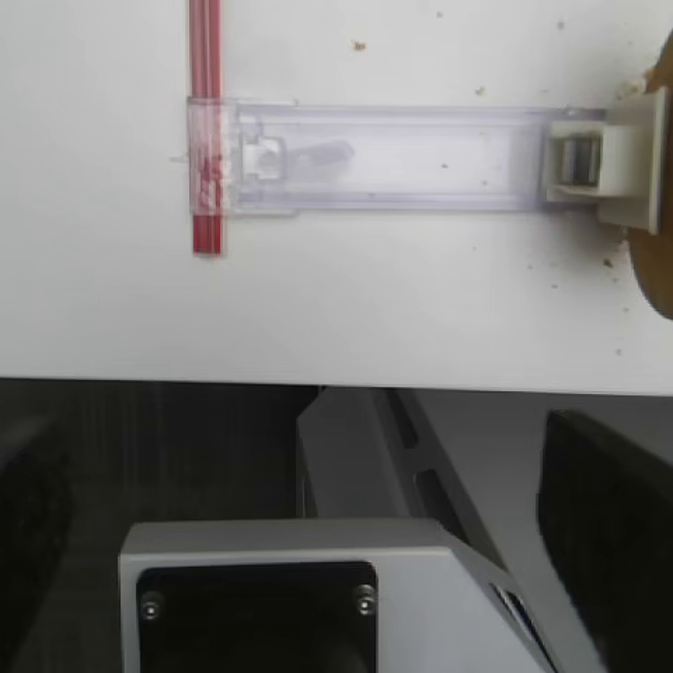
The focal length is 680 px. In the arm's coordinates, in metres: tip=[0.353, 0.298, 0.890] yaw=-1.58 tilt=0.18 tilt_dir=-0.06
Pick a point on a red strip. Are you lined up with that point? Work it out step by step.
Red strip: pixel (208, 225)
Spot straight below the gripper: (297, 313)
Error right in the picture ≈ -0.031 m
Error up in the picture ≈ 0.032 m
Picture right, in the arm's axes = (cos(yaw), sin(yaw)) = (cos(-1.58), sin(-1.58)) = (-0.009, -1.000)
Picture up, in the arm's axes = (-sin(yaw), cos(yaw)) = (1.000, -0.009)
Move = error right × picture right + error up × picture up = -0.031 × (-0.009, -1.000) + 0.032 × (1.000, -0.009) = (0.032, 0.031) m
Goal = tip + move = (0.353, 0.298) + (0.032, 0.031) = (0.385, 0.329) m
Distance to move = √(0.032² + 0.031²) = 0.045 m
Lined up (within 0.02 m)? 0.045 ≥ 0.02, so no
